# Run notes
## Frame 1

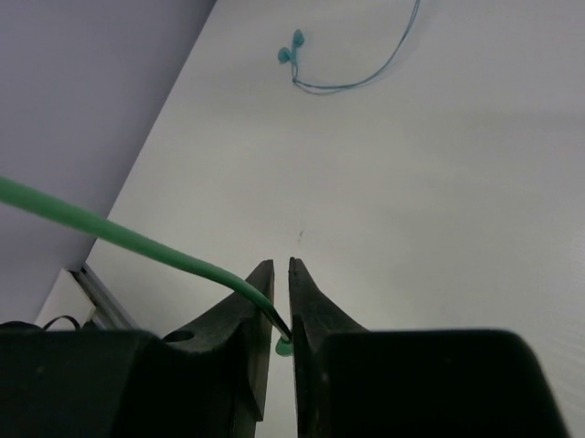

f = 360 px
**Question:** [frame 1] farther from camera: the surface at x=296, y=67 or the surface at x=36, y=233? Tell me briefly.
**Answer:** Looks like the surface at x=36, y=233.

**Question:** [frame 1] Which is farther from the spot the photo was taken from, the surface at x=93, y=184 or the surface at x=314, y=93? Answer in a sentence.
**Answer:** The surface at x=93, y=184 is farther.

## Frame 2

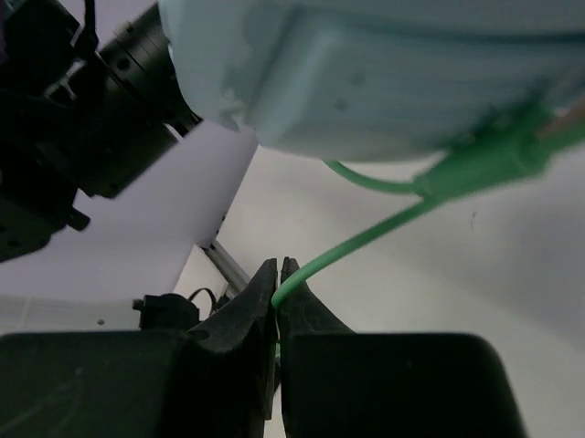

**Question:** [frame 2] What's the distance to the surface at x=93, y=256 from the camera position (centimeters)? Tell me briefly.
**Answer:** Looks like 63.4 centimetres.

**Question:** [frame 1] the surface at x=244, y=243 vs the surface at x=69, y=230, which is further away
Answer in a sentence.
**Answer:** The surface at x=69, y=230 is further.

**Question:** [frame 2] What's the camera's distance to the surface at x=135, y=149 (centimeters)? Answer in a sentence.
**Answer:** The surface at x=135, y=149 sits about 17.4 centimetres away.

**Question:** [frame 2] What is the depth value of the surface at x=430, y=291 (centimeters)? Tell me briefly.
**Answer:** Maybe 29.7 centimetres.

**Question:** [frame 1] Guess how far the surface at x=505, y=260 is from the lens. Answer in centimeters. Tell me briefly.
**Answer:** Somewhere near 22.9 centimetres.

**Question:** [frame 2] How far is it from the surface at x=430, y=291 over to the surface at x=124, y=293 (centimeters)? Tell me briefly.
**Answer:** Estimated: 58.5 centimetres.

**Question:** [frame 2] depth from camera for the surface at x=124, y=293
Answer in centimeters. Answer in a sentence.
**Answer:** I'd say 68.2 centimetres.

